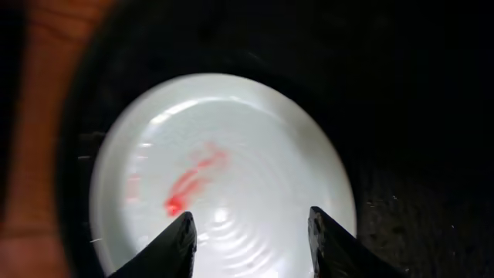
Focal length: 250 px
Find the left/right offset of the red-smeared plate located at (223, 177) relative to the tips of the gripper. (Unit: m)
-> left by 0.015 metres
How far must I push the gripper forward so the fingertips line up with the red-smeared plate located at (223, 177)?
A: 0.076 metres
B: 0.037 metres
C: 0.018 metres
D: 0.009 metres
-> A
